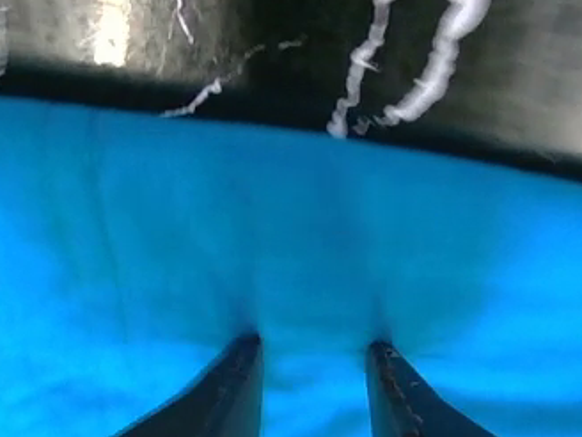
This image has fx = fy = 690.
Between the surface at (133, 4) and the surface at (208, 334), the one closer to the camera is the surface at (133, 4).
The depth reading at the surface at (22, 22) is 10.4 cm.
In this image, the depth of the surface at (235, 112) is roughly 11.3 cm.
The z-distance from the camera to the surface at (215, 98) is 11.1 cm.
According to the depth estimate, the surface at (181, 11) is 10.2 cm from the camera.
